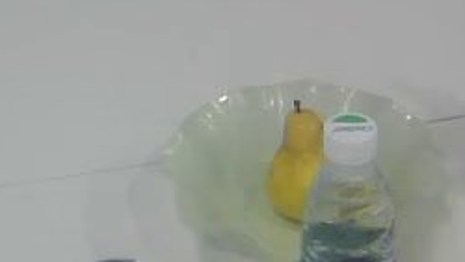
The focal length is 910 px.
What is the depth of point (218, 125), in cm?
77.4
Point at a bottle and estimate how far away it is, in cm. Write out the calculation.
Pixel: (348, 212)
Opposite edges: (304, 233), (393, 233)
Span in pixels = 393 - 304 = 89 px
Actual span ~ 5.4 cm
Distance = focal length * actual span / span in pixels = 910 * 5.4 / 89 = 55.2 cm
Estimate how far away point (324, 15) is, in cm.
100.3
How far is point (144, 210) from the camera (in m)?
0.750
